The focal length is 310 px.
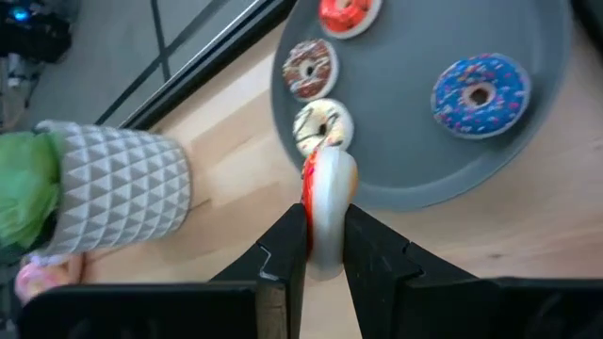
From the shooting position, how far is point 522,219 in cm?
17.6

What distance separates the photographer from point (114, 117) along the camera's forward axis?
231.6 centimetres

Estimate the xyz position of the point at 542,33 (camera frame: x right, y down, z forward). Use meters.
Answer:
(0.131, -0.073, 0.164)

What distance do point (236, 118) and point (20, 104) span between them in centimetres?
455.9

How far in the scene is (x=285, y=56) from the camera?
0.262 m

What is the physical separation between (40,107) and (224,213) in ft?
13.450

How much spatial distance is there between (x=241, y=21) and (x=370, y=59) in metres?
0.142

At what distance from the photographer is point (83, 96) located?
2669mm

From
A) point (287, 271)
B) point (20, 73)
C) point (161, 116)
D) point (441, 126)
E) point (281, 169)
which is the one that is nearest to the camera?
point (287, 271)

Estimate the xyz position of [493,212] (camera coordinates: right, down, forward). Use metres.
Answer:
(0.117, 0.027, 0.184)

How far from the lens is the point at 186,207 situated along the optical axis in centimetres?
35.5

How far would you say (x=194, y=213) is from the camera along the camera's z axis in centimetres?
35.5

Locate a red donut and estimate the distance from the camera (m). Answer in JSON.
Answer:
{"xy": [324, 203], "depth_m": 0.095}

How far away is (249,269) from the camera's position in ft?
0.202

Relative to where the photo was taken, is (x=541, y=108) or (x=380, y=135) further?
(x=380, y=135)

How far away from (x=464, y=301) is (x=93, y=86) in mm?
3141

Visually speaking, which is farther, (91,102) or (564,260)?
(91,102)

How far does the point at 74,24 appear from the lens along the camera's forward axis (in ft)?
9.374
